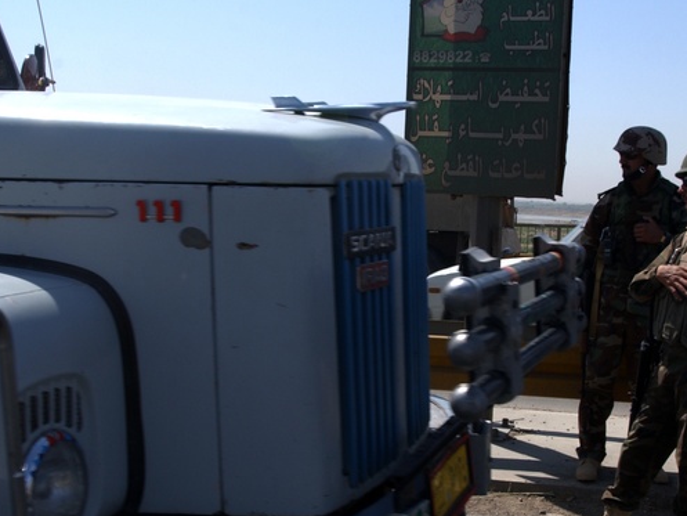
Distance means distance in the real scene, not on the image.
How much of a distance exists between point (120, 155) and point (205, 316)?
436mm

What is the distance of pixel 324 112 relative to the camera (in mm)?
2953

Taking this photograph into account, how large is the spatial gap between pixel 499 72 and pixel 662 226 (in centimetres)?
185

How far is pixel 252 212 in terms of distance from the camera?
2518mm

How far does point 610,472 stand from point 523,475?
0.49 metres

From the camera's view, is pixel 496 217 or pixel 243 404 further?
pixel 496 217

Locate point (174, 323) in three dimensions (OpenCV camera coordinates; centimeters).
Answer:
(-41, 16, 256)

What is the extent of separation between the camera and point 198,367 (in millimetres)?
2562

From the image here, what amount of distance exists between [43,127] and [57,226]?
0.24 metres

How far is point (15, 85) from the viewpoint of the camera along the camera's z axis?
15.1ft

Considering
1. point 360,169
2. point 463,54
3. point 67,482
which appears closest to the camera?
point 67,482

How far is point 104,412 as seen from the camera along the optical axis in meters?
2.45

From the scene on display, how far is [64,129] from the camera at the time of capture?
8.58ft

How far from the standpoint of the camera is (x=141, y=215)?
100 inches

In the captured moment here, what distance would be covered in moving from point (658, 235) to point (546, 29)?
1955mm

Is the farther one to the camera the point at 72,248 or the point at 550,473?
the point at 550,473

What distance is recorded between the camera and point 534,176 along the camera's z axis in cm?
688

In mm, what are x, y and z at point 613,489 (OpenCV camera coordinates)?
(1207, 1033, 4533)

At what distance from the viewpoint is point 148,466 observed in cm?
259

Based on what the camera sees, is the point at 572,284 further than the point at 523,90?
No

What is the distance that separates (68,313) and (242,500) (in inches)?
24.9

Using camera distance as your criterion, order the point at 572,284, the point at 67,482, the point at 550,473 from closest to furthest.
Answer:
the point at 67,482, the point at 572,284, the point at 550,473

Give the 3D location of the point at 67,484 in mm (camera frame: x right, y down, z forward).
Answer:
(-601, 495, 2286)
